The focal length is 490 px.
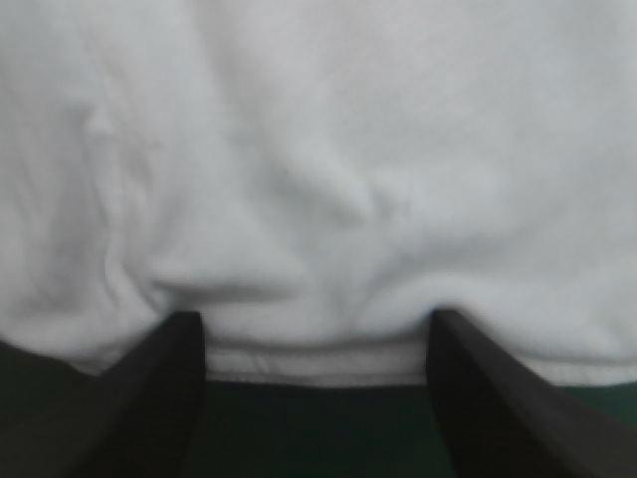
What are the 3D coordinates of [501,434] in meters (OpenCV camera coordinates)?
(0.030, 0.035, 0.079)

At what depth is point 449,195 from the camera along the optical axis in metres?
0.111

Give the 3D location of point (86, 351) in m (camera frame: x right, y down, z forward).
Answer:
(-0.054, 0.032, 0.117)

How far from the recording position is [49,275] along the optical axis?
0.114m

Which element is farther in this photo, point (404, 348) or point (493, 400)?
point (404, 348)

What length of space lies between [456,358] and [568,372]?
4.6 cm

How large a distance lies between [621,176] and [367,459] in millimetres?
95

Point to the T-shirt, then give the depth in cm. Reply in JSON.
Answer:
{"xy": [318, 179], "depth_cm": 11.2}

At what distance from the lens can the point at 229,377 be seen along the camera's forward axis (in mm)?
124

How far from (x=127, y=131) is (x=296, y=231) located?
0.043m

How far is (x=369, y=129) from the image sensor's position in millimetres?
109

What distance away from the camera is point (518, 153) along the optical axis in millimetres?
111

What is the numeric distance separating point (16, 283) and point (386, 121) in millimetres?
92

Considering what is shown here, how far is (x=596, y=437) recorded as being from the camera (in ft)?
0.221

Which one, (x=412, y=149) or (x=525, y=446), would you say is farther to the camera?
(x=412, y=149)

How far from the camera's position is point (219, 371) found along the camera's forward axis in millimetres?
124

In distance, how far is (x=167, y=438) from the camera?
9.5cm
